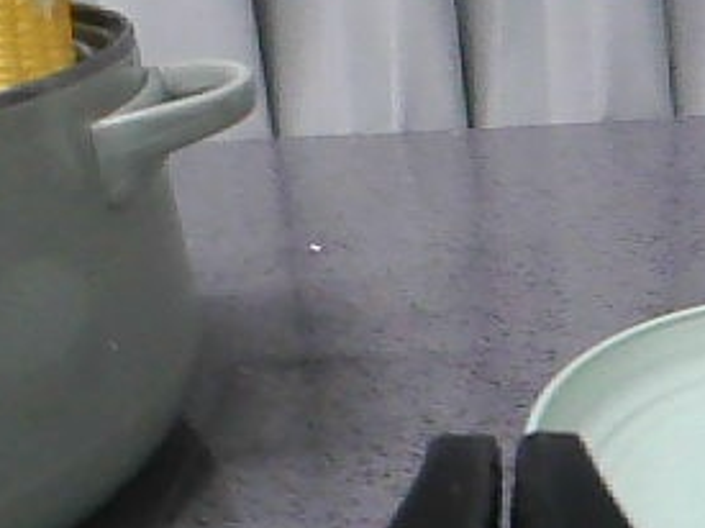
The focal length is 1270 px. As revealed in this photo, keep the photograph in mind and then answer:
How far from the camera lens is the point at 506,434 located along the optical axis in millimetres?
418

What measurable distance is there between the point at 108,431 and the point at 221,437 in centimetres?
8.0

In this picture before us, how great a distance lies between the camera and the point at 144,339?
14.97 inches

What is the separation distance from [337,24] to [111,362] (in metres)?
0.466

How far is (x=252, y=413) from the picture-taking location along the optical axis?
457 mm

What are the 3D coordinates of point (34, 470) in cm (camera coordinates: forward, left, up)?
(34.6, 8.1, -5.3)

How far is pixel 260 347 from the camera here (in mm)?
512

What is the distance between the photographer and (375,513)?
384 millimetres

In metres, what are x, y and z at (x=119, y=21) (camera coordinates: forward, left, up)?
(0.431, 0.076, 0.080)

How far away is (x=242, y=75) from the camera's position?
0.387m

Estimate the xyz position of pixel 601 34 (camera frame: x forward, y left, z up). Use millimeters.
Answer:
(758, -150, 139)

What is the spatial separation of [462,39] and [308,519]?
0.457 metres

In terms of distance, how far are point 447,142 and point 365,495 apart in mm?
405

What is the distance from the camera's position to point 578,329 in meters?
0.490

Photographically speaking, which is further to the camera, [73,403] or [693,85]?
[693,85]

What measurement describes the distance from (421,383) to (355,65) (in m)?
0.377

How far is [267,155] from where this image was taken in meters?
0.784

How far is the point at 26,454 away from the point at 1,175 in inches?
2.85

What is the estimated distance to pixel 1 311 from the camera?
0.332 meters
